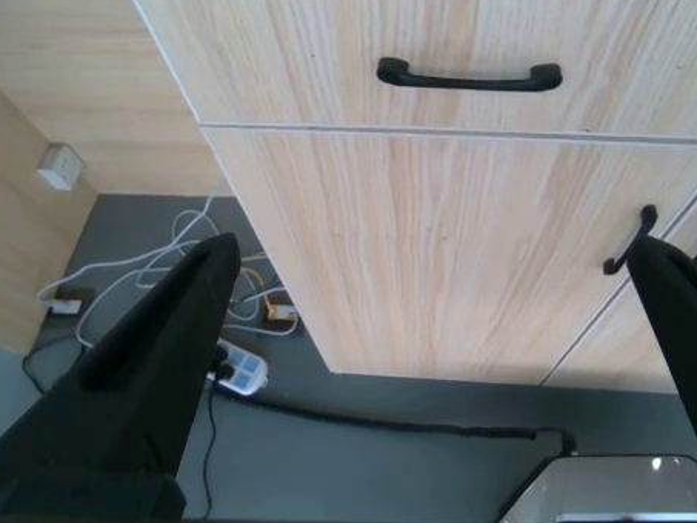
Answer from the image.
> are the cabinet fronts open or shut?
shut
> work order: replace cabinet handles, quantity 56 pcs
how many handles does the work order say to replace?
56 pcs
> What's the extra depth of the point at (173, 191) beyond the point at (423, 326), in centimeters?
Estimated 52.5 cm.
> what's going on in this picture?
a robot's dark gripper fingers are in front of a light wood cabinet with black handles, with a power strip and tangled cables on the grey floor beside it.
> how much deeper in the frame is the cabinet drawer at (526, 28) than the point at (673, 296)
Give it in centimeters.
21.8 cm farther.
> Taking the point at (183, 49) as the closer one, how much farther is the point at (282, 300), in centimeters?
77.1 cm behind.
